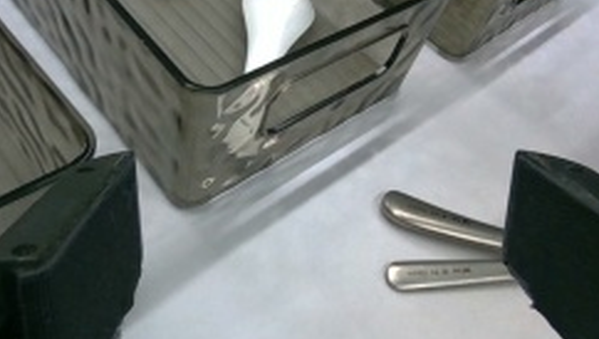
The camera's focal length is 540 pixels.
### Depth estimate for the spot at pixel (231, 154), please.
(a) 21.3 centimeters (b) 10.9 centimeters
a

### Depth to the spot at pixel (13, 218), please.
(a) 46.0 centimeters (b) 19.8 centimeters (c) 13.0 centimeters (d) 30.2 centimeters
c

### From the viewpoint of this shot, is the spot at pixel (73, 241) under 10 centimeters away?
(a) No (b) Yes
b

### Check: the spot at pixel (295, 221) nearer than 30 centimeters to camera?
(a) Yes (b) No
a

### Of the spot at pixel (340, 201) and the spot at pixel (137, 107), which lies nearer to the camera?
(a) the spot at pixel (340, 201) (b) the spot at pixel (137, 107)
b

